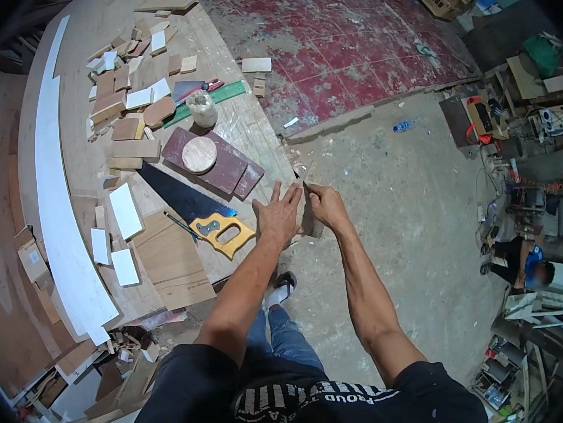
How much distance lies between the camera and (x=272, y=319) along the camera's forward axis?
99.5cm

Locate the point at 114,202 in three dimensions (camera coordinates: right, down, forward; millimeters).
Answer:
(-482, -30, 490)

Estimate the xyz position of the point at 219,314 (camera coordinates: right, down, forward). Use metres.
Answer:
(-0.085, 0.139, 0.262)

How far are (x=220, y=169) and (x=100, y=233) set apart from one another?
16.23 inches

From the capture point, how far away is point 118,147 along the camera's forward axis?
493 mm

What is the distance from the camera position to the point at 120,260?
0.49 meters

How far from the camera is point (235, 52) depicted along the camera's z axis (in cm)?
112.7

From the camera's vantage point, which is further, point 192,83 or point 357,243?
point 192,83

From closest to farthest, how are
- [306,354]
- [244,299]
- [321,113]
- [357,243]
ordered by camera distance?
1. [244,299]
2. [357,243]
3. [306,354]
4. [321,113]

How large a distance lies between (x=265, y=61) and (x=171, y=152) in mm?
1011

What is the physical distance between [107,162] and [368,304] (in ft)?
2.56

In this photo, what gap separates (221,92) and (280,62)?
87.8 centimetres

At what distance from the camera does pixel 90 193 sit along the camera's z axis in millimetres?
482

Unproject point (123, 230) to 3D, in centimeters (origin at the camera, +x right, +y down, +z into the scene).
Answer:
(-44.8, 4.9, 49.5)

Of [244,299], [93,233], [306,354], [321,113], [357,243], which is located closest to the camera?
[244,299]

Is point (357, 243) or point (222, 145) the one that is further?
point (222, 145)

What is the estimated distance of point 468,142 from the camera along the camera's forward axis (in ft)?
4.34

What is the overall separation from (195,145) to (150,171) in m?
0.17

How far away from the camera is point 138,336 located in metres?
1.15

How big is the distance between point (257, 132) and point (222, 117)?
110 millimetres

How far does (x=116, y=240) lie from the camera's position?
50.5cm

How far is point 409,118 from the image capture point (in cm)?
138.0
